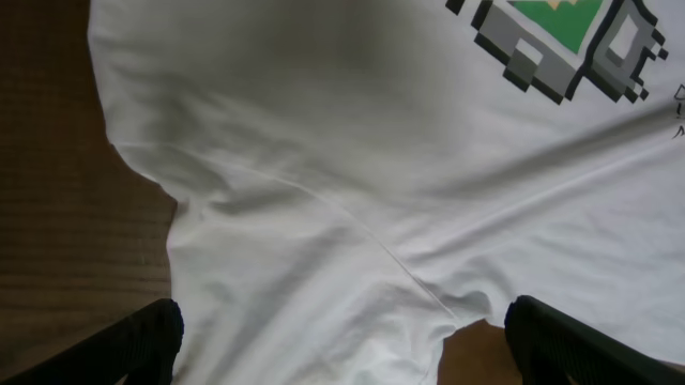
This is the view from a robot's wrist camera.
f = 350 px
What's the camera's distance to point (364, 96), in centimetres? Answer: 18.5 centimetres
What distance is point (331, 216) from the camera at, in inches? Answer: 7.4 inches
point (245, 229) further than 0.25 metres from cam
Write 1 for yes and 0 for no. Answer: 0
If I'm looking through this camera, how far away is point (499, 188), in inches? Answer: 8.1 inches
